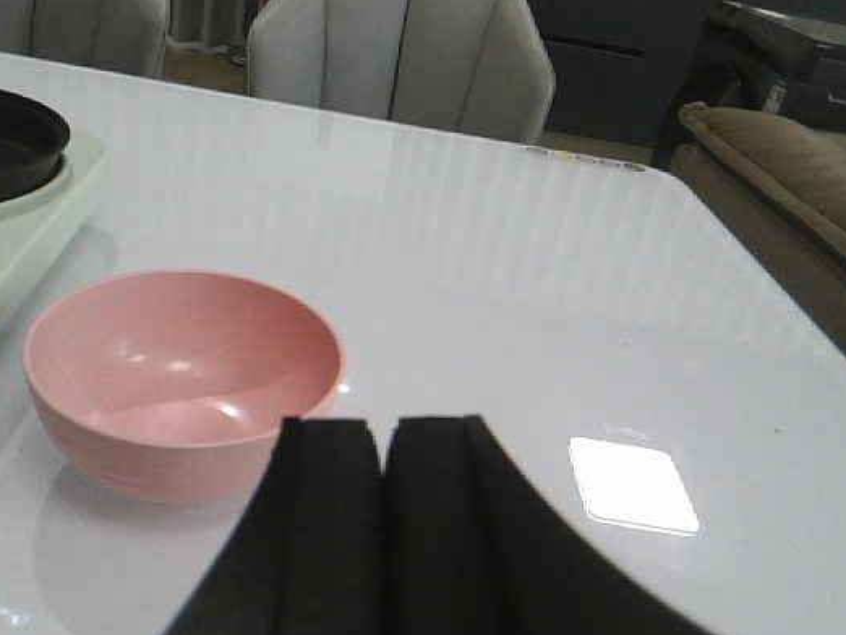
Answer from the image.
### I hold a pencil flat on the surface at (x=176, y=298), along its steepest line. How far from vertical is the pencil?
About 46°

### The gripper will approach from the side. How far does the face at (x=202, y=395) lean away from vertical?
About 60°

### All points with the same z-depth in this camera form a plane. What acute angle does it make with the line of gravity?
About 29°

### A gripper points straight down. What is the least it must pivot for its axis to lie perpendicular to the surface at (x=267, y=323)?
About 58°

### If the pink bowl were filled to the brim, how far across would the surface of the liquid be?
About 0.127 m

